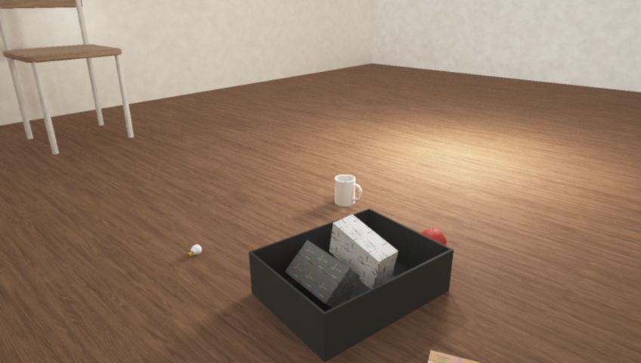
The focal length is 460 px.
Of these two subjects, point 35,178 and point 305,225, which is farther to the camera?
point 35,178

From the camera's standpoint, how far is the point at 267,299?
1085mm

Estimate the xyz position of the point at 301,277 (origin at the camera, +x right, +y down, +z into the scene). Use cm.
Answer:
(-4.7, 23.6, 111.8)

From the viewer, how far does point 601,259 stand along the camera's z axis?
1290 mm

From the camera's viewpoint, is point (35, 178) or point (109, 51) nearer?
point (35, 178)

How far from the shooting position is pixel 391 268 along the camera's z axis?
1065 millimetres

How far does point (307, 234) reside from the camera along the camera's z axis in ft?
3.959

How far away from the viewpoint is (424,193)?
1736 mm

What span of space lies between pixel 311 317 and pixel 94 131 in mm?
2153

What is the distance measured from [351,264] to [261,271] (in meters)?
0.213

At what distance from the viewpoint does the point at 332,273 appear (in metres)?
1.072

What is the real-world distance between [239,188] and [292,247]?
2.183 ft

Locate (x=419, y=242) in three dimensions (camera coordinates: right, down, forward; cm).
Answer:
(26.0, 15.9, 119.4)

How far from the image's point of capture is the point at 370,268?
1.041 meters

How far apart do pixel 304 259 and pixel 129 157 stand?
53.37 inches

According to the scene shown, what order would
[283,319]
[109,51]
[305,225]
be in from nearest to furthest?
[283,319] → [305,225] → [109,51]

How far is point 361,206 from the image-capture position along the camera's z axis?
163.3cm

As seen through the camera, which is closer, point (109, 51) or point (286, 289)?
point (286, 289)

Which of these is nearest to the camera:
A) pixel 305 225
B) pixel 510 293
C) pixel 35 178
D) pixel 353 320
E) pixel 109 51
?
pixel 353 320

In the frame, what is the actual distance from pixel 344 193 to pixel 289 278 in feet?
1.596

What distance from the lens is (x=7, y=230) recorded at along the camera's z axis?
148.0cm

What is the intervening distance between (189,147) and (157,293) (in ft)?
4.103

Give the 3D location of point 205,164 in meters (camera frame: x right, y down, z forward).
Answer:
(-0.519, -0.077, 2.054)
